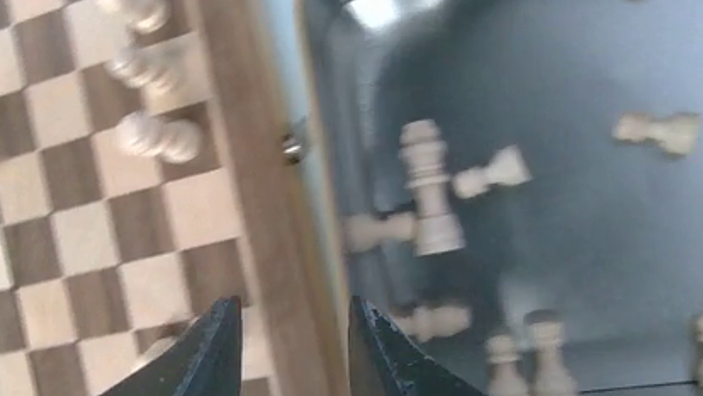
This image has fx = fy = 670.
Q1. Seen from the camera, would moving rightward make the gripper's sideways miss of the pale pawn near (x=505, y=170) worse?
A1. no

Q2. Which half of the photo could be discarded by mistake without losing the pale pawn, right or left?
A2. left

